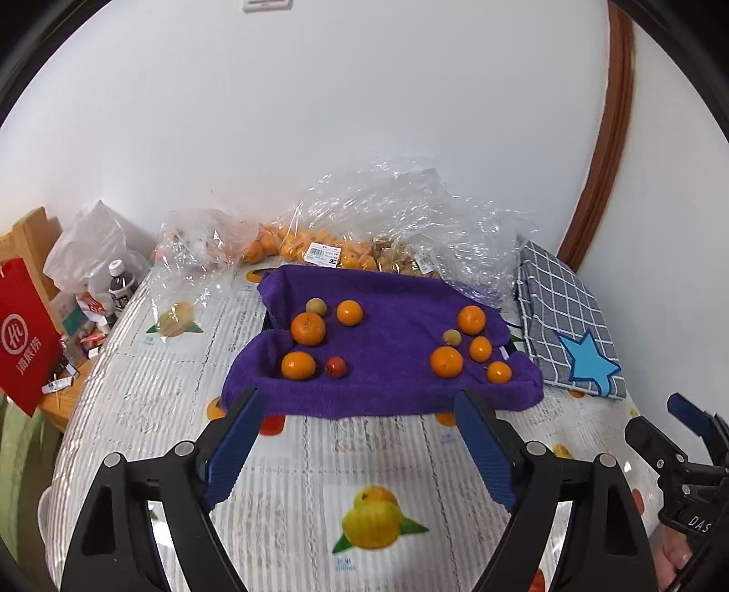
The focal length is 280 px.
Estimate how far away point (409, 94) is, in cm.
39.3
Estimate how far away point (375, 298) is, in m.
0.429
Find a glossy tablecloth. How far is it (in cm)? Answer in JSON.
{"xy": [291, 460], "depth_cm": 23.3}
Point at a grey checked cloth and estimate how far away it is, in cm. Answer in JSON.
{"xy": [565, 310], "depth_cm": 43.9}
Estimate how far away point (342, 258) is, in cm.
46.1
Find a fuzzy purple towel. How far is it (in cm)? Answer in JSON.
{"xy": [387, 387], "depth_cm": 27.2}
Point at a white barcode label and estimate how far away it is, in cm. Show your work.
Position in the image: (323, 253)
Edge pixels: (306, 252), (339, 259)
Apparent span = √((339 − 306)² + (259 − 252)²) = 34 px
True span ≈ 5.8 cm
Depth = focal length × true span / apparent span = 280 × 5.8 / 34 = 47.8 cm
